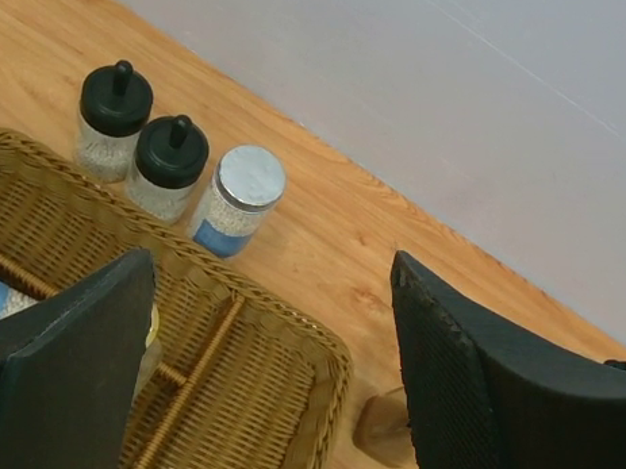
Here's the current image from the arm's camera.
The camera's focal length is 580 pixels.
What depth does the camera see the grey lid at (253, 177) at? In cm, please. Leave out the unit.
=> 46.9
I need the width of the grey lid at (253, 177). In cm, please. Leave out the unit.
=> 5.5
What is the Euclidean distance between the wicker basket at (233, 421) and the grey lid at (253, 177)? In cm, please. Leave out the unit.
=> 22.0
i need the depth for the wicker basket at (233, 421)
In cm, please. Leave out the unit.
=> 51.2
